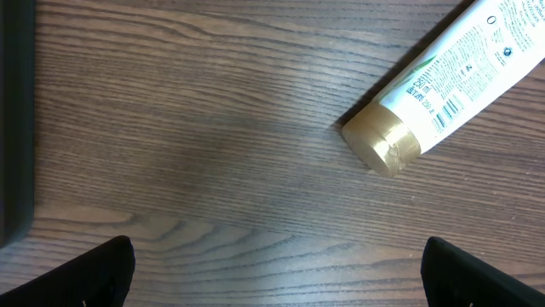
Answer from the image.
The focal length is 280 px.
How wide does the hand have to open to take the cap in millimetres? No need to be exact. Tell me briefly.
Roughly 45 mm.
